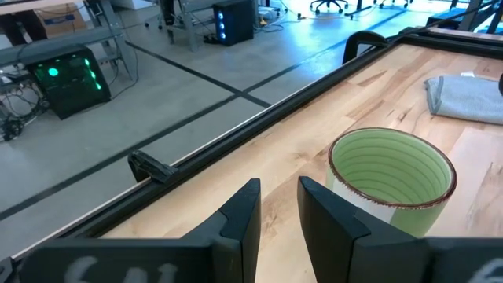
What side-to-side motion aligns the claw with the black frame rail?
0.116 meters to the left
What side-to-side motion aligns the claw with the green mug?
0.114 meters to the right
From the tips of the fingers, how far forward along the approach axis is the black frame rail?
approx. 0.184 meters
